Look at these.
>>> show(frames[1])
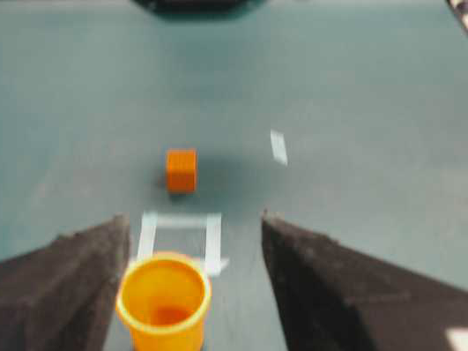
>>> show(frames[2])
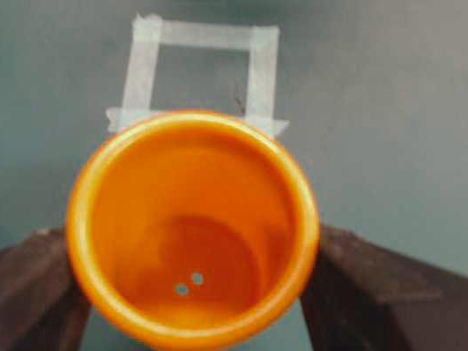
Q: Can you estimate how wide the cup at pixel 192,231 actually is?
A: 57 mm
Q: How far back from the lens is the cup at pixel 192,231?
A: 163 mm
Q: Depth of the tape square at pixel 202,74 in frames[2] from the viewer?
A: 225 mm
